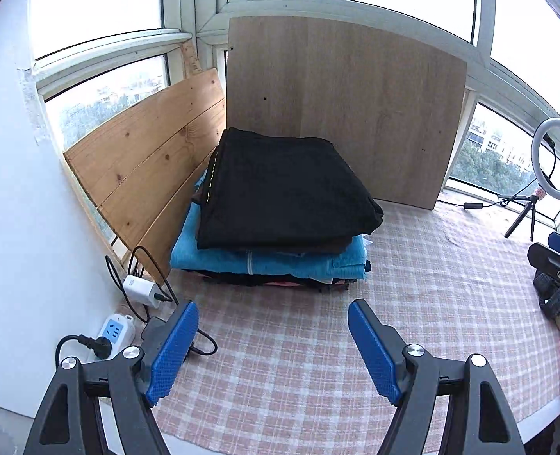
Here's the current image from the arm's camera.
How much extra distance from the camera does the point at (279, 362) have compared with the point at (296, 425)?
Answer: Approx. 6.8 centimetres.
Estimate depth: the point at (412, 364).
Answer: Approx. 6.2 centimetres.
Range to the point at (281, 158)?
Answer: Approx. 42.4 centimetres.
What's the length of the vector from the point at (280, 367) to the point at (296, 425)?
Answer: Approx. 9.5 centimetres.
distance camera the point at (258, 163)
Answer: Approx. 41.5 centimetres.
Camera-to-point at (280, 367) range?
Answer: Approx. 31.3 centimetres.
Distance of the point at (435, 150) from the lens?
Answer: Approx. 45.7 centimetres.
